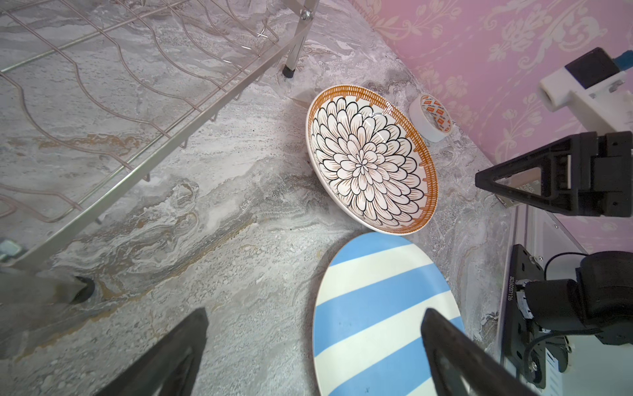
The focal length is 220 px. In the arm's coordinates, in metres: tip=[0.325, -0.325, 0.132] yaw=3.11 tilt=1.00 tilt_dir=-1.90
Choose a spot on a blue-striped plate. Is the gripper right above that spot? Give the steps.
Blue-striped plate: at (373, 309)
Where the gripper would land: (253, 318)
Error right in the picture ≈ 0.127 m
Error up in the picture ≈ 0.008 m
Picture right, in the arm's axes = (cos(yaw), sin(yaw)) = (cos(3.11), sin(3.11)) = (-1.000, 0.032)
Picture up, in the arm's axes = (-sin(yaw), cos(yaw)) = (-0.032, -1.000)
Move = error right × picture right + error up × picture up = 0.127 × (-1.000, 0.032) + 0.008 × (-0.032, -1.000) = (-0.127, -0.004) m
Target = tip + move = (0.325, -0.325) + (-0.127, -0.004) = (0.198, -0.329) m
Distance to move = √((-0.127)² + (-0.004)²) = 0.127 m
Lined up (within 0.02 m)? 0.127 ≥ 0.02, so no
